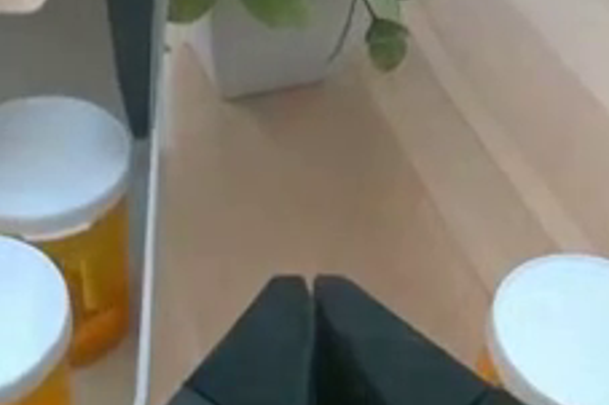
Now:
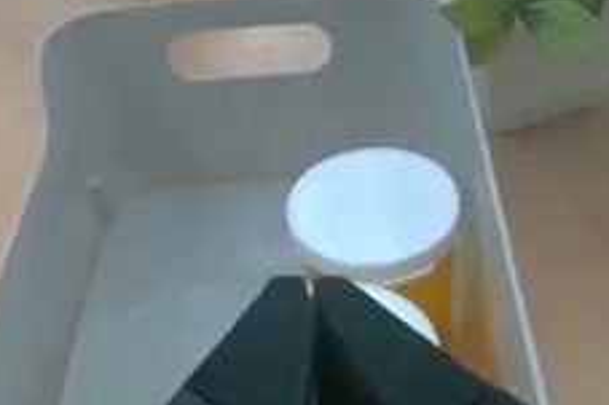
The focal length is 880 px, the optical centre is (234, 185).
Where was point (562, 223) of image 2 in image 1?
[269, 192]
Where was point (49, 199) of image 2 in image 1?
out of view
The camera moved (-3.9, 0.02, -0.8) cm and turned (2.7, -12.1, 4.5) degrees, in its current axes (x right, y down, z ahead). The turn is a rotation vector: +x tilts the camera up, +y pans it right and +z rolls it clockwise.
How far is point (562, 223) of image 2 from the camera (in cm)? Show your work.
Match in image 1: (269, 192)
Lens distortion: small
Without the rotation = (269, 192) rotated by (-2.7, 12.1, -4.5) degrees = (462, 224)
Disparity in x = 462 - 562 = -100 px
Pixels from centre = 462 - 234 = 228 px
Depth = (focal length · move right - pixels from centre · move ahead) / disparity = (880 · (-3.9) - 228 · (-0.8)) / (-100) = (-3432 - (-182.4)) / (-100) = -3249.6 / (-100) = 32.5 cm
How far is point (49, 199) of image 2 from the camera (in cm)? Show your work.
Match in image 1: out of view, so can't triangulate
Depth ≈ 29.7 cm
